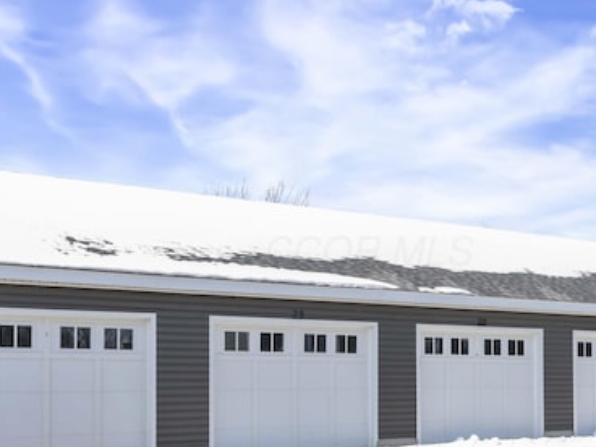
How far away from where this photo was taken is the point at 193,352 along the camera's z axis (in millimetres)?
14091

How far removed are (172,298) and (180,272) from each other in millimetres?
475

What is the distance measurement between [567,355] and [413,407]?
3.98 meters

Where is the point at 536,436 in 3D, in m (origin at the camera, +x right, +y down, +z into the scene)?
(4.77, 4.26, 17.33)

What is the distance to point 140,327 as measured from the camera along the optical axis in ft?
45.4

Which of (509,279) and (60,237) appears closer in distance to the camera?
(60,237)

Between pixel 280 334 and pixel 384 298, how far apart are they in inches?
76.6

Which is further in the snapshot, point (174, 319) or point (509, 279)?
point (509, 279)

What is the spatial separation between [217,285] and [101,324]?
1.83m

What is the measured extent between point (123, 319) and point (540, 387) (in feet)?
28.2

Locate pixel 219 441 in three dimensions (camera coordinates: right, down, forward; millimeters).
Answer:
(-1251, 3485, 14235)

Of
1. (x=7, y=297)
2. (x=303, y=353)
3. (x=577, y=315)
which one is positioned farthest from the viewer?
(x=577, y=315)

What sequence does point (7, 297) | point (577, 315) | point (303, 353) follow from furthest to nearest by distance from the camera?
point (577, 315), point (303, 353), point (7, 297)

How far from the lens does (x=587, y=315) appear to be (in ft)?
59.1

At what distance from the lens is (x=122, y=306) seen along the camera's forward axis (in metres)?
13.6

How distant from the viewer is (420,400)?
1611cm

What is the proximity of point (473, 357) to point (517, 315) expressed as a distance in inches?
50.3

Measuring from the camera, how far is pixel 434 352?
648 inches

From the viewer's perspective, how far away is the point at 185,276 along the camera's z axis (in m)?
13.7

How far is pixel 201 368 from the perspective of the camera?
1414 cm

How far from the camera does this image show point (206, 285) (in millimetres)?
13917

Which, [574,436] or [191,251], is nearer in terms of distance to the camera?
[191,251]

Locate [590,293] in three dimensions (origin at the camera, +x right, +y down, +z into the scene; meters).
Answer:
(6.30, 1.52, 18.70)
